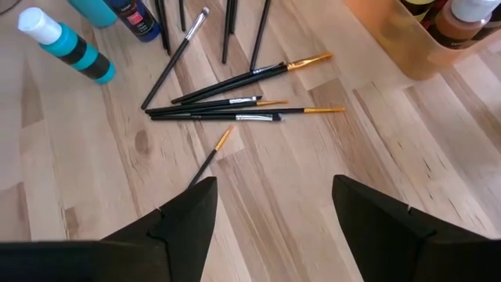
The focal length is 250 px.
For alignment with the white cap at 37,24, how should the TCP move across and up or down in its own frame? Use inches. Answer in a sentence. The gripper should go 8.5 inches to the left and 2.9 inches up.
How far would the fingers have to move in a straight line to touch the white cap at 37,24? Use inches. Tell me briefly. It measures 11.0 inches.
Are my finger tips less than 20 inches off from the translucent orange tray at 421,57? yes
